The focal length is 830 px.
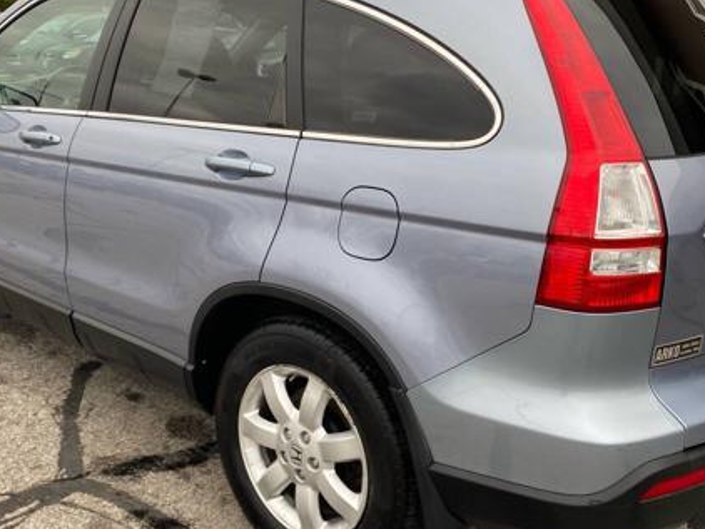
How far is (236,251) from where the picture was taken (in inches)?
94.0

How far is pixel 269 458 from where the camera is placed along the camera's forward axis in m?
2.56

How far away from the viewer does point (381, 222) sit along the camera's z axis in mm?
2055

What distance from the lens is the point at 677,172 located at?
185cm

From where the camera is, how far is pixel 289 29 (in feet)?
7.96

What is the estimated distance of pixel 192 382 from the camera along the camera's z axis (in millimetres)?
2683

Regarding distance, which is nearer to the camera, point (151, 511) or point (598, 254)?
point (598, 254)

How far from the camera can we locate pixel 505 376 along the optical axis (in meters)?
1.91

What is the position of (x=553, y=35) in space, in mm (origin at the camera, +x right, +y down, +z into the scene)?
(465, -528, 1911)

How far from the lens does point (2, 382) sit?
371 cm

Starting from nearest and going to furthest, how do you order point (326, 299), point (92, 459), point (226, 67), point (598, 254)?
point (598, 254) < point (326, 299) < point (226, 67) < point (92, 459)

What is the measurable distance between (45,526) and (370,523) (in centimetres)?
114

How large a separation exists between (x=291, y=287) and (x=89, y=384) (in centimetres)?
187

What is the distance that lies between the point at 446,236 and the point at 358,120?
456 millimetres

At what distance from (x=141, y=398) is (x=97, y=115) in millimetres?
1302

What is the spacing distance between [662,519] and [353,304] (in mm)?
875

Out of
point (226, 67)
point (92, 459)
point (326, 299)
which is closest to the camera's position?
point (326, 299)

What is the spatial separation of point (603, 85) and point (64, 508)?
2.16 meters

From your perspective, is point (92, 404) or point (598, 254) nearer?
point (598, 254)

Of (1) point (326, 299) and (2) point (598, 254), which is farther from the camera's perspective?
(1) point (326, 299)

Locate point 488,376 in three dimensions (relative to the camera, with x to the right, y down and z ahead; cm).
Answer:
(32, 26, 193)

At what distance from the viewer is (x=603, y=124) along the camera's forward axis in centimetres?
183

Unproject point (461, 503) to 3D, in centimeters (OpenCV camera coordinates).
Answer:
(27, 58, 204)
